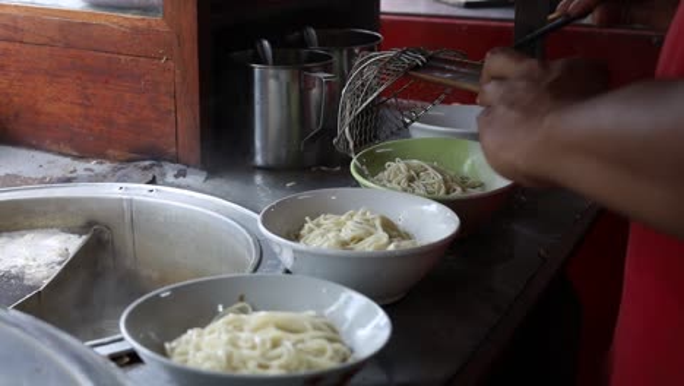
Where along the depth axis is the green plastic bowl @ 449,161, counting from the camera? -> 1.426 meters
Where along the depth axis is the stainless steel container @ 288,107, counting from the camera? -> 1.443 meters
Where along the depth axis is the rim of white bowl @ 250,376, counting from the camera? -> 0.928 meters
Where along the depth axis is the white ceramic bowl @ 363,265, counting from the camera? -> 1.087 meters
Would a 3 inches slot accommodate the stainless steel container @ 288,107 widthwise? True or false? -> False
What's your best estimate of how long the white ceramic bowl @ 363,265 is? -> 0.161 meters
